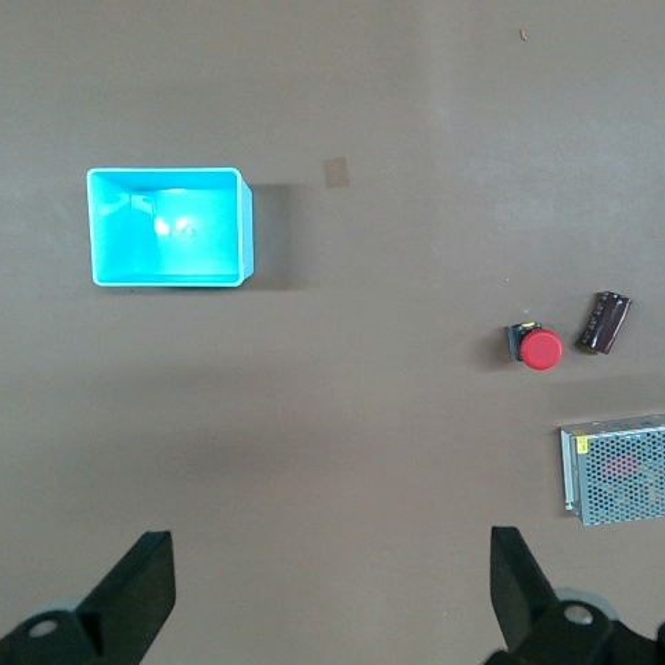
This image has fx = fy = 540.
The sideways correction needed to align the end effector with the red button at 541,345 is 6.7 in right.
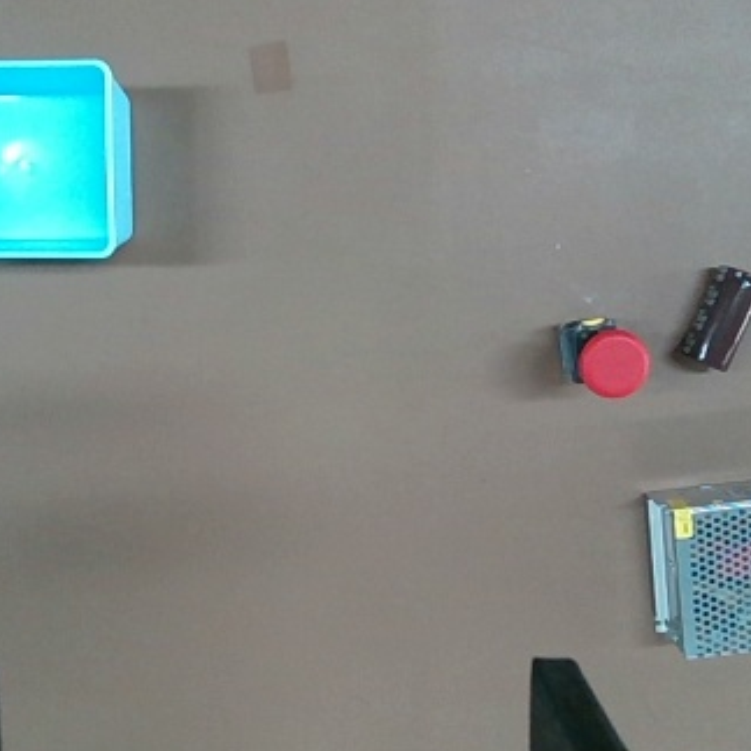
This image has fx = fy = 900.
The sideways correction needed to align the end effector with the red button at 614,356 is 6.7 in right.
